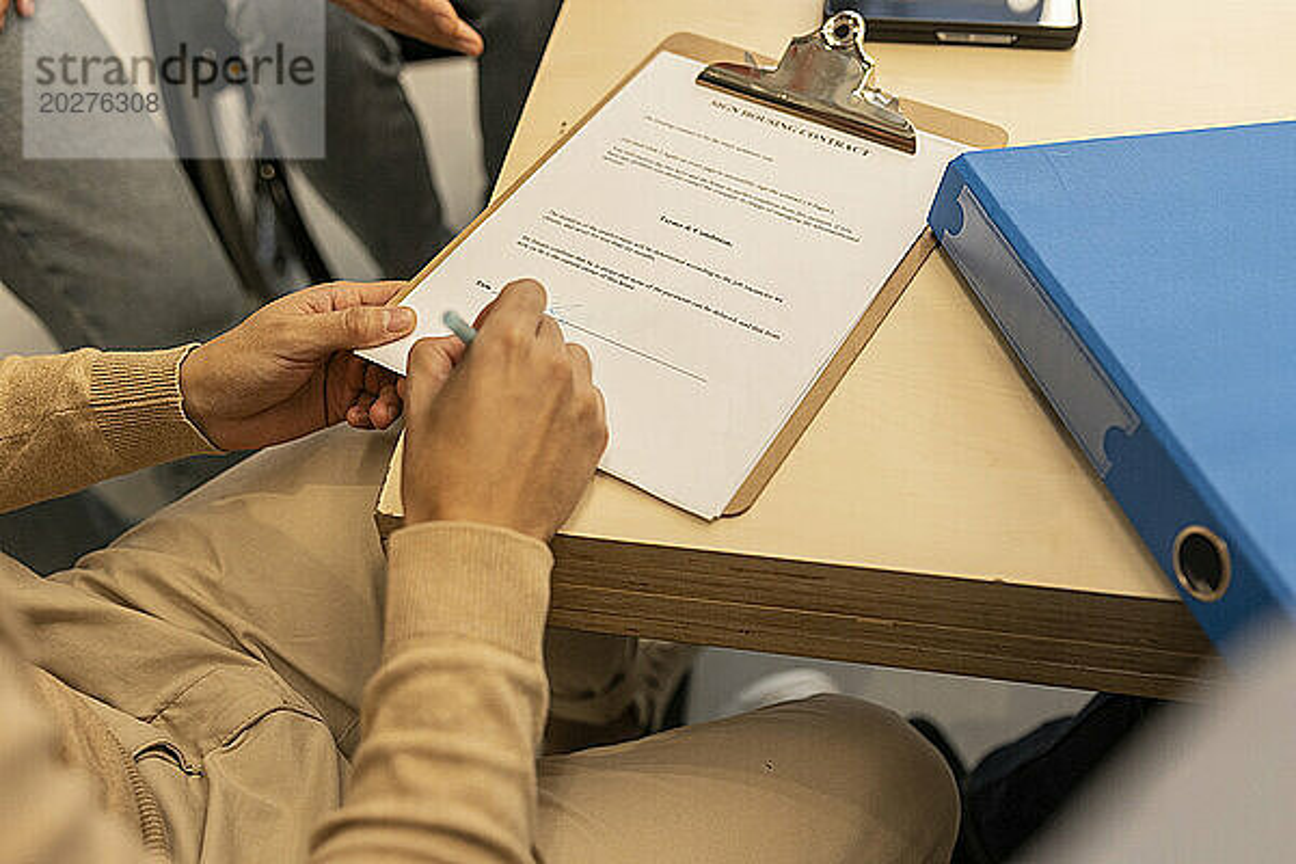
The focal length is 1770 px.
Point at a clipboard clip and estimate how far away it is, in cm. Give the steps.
Location: (824, 85)
Edges: (709, 65), (912, 124)
Span in the image = √((912 - 709)² + (124 - 65)²) = 211 px
Actual span ≈ 10.6 cm
Distance from the camera = focal length × actual span / span in the image = 1770 × 10.6 / 211 = 88.9 cm
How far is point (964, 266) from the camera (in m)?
0.829
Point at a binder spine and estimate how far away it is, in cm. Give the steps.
Location: (1107, 422)
Edges: (938, 193), (1249, 621)
Span in the image = √((1249 - 938)² + (621 - 193)²) = 529 px
Actual span ≈ 22.1 cm
Distance from the camera = focal length × actual span / span in the image = 1770 × 22.1 / 529 = 73.9 cm
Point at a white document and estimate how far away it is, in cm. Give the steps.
Location: (694, 266)
Edges: (396, 370), (962, 150)
Span in the image = √((962 - 396)² + (370 - 150)²) = 607 px
Actual span ≈ 28.7 cm
Distance from the camera = focal length × actual span / span in the image = 1770 × 28.7 / 607 = 83.7 cm
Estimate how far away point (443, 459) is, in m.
0.749
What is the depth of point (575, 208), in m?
0.859
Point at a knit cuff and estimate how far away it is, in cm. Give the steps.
Location: (467, 586)
Edges: (389, 577), (547, 595)
Span in the image = √((547 - 389)² + (595 - 577)²) = 159 px
Actual span ≈ 6.5 cm
Distance from the camera = focal length × actual span / span in the image = 1770 × 6.5 / 159 = 72.4 cm
